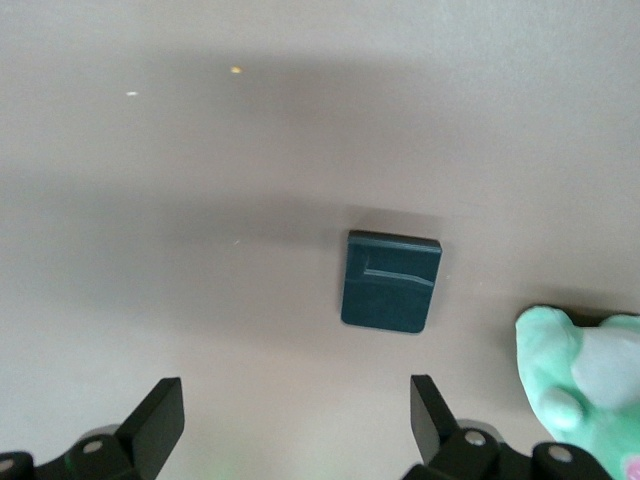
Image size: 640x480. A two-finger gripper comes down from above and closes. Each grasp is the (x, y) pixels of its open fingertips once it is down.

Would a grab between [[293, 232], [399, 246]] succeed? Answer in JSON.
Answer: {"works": false, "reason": "finger_hits_object"}

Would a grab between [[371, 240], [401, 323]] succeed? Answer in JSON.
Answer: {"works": false, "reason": "too_narrow"}

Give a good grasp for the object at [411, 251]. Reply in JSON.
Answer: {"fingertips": [[332, 277], [443, 291]]}

